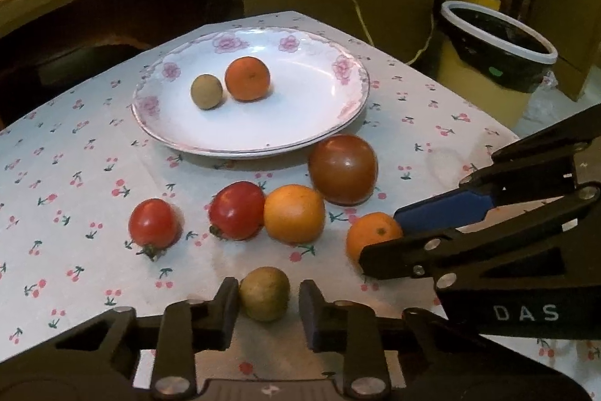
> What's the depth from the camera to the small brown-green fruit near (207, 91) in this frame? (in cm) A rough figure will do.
The z-distance from the camera to the small brown-green fruit near (207, 91) is 24cm.
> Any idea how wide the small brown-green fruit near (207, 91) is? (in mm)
From the image, the width of the small brown-green fruit near (207, 91) is estimated at 25mm.
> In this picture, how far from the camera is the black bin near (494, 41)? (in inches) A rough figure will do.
The camera is separated from the black bin near (494, 41) by 16in.
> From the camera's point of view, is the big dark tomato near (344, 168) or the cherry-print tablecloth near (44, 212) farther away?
Depth comparison of the cherry-print tablecloth near (44, 212) and the big dark tomato near (344, 168): the farther is the cherry-print tablecloth.
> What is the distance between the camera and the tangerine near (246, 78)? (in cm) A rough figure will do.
From where the picture was taken, the tangerine near (246, 78) is about 24cm away.
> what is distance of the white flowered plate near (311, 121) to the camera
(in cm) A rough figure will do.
In this image, the depth of the white flowered plate near (311, 121) is roughly 24cm.
